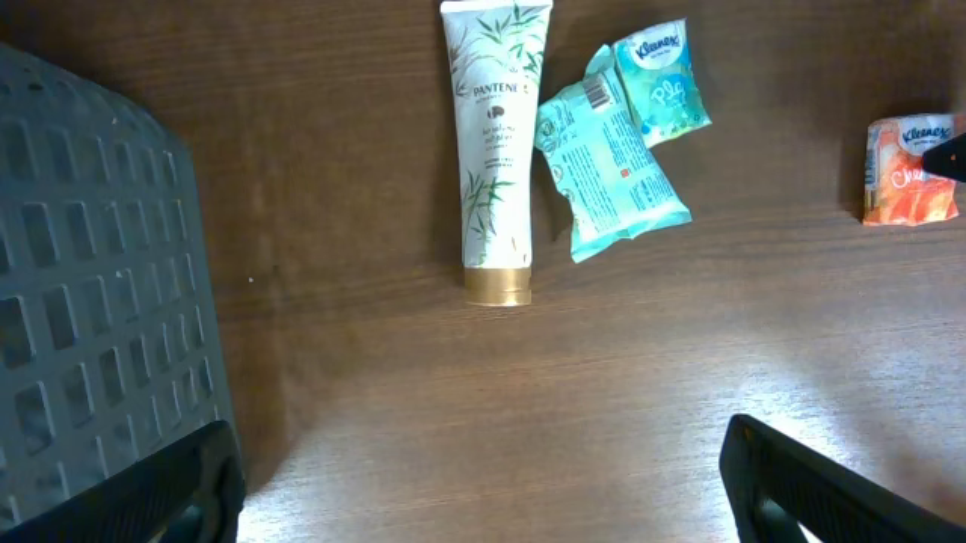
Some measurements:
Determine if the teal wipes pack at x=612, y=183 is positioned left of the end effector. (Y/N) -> N.
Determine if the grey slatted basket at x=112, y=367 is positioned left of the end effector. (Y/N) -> Y.
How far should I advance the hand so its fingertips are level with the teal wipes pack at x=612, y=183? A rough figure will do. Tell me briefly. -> Close to 10 inches.
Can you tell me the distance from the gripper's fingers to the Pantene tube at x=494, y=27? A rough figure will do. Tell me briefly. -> The gap is 12 inches.
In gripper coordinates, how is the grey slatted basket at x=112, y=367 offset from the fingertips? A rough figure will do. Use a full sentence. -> It's 7 inches left, 3 inches down and 5 inches forward in the gripper's frame.
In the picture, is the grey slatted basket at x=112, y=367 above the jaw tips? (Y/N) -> Y.
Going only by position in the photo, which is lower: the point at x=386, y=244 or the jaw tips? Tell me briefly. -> The jaw tips are lower in the photo.
